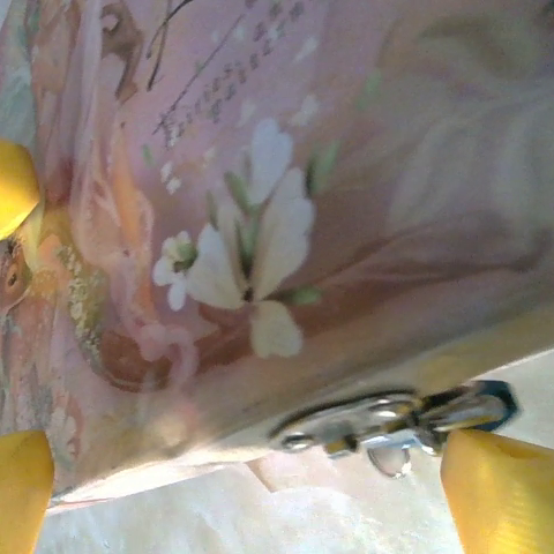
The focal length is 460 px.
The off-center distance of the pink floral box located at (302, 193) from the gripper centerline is 0.7 centimeters to the right.
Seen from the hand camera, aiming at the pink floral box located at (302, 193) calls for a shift up.
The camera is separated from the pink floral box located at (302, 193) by 5.8 centimeters.
